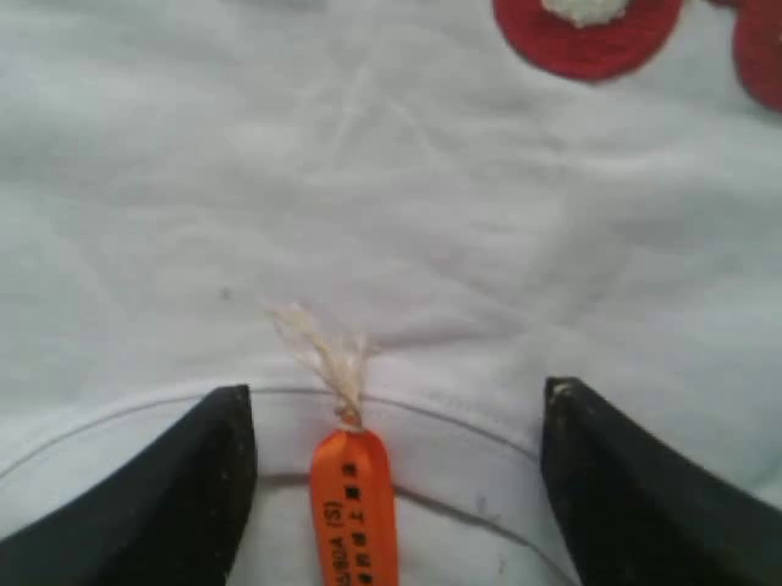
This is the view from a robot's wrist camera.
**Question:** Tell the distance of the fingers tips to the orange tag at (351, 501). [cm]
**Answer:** That's about 2.0 cm.

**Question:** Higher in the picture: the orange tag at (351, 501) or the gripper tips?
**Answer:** The gripper tips are higher in the picture.

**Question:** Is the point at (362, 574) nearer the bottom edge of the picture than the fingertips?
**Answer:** Yes.

